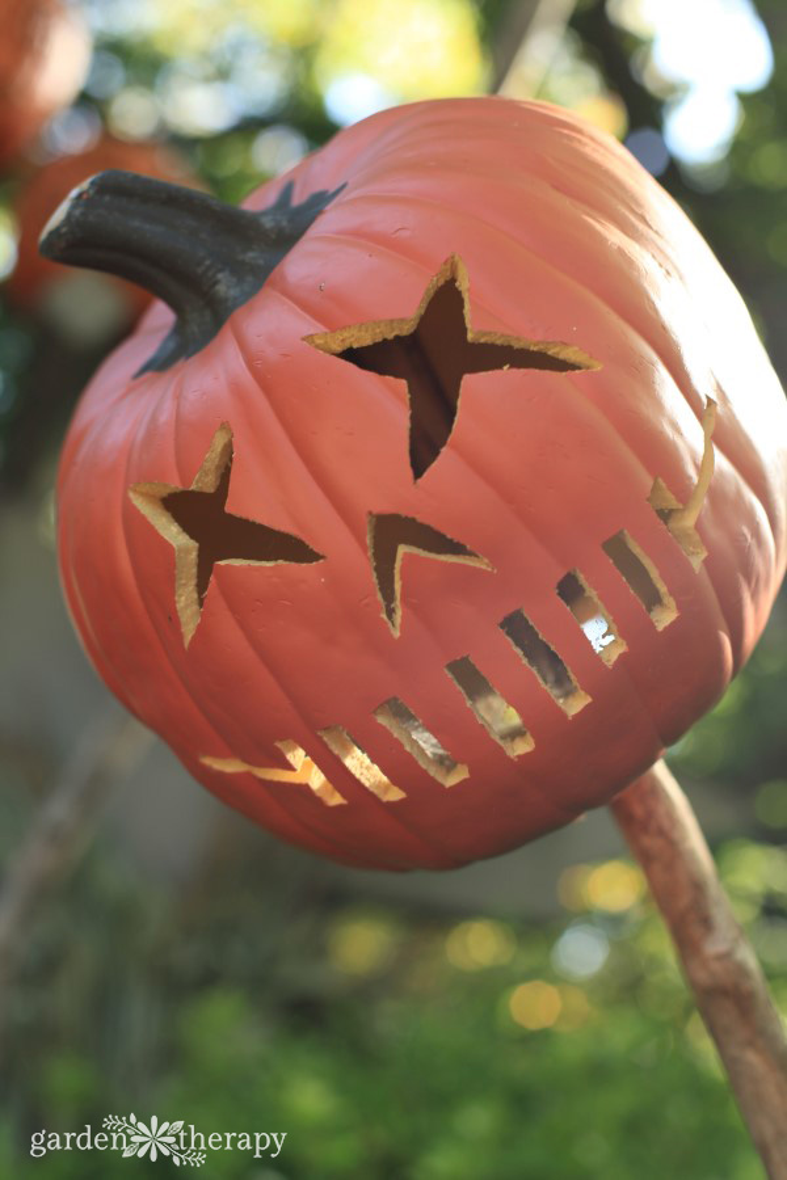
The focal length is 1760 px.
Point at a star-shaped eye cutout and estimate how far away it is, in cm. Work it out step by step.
Location: (440, 357)
Edges: (314, 346), (597, 362)
Apparent span = √((597 − 314)² + (362 − 346)²) = 283 px
Actual span ≈ 9.0 cm
Depth = focal length × actual span ÷ apparent span = 1760 × 9.0 ÷ 283 = 56.0 cm
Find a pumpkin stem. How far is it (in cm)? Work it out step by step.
Location: (179, 247)
Edges: (45, 231), (281, 260)
Apparent span = √((281 − 45)² + (260 − 231)²) = 238 px
Actual span ≈ 8.2 cm
Depth = focal length × actual span ÷ apparent span = 1760 × 8.2 ÷ 238 = 60.6 cm
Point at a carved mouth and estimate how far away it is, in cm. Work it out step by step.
Location: (526, 649)
Edges: (318, 795), (711, 472)
Apparent span = √((711 − 318)² + (795 − 472)²) = 509 px
Actual span ≈ 16.0 cm
Depth = focal length × actual span ÷ apparent span = 1760 × 16.0 ÷ 509 = 55.3 cm
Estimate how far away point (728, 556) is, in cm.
55.6
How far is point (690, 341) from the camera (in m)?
0.558
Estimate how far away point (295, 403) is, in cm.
55.0
